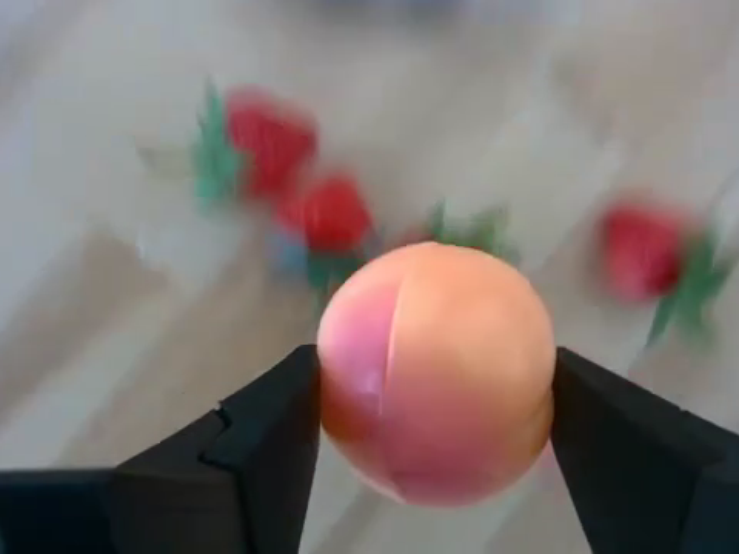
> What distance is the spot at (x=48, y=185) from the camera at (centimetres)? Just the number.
18.1
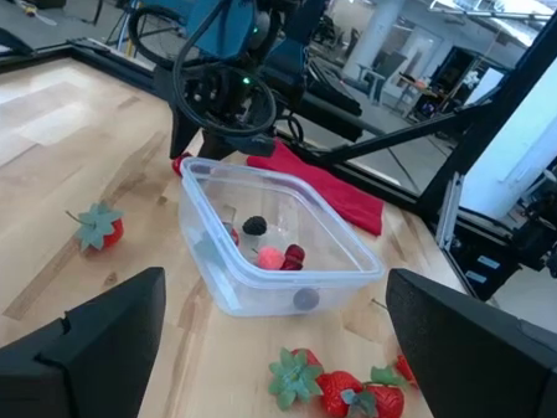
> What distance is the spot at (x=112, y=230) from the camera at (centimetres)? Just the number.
32.3
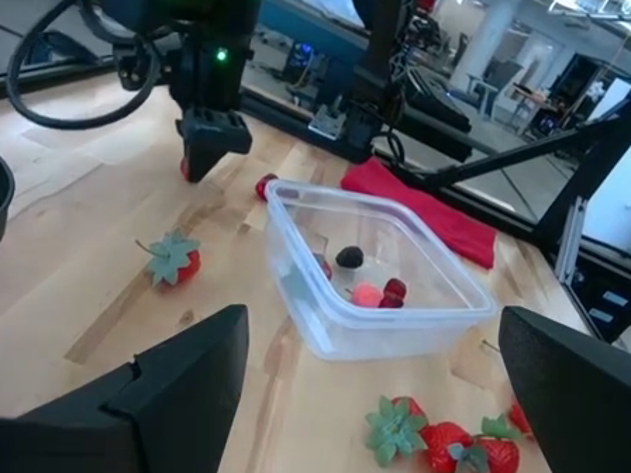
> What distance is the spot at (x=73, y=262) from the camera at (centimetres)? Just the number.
32.5
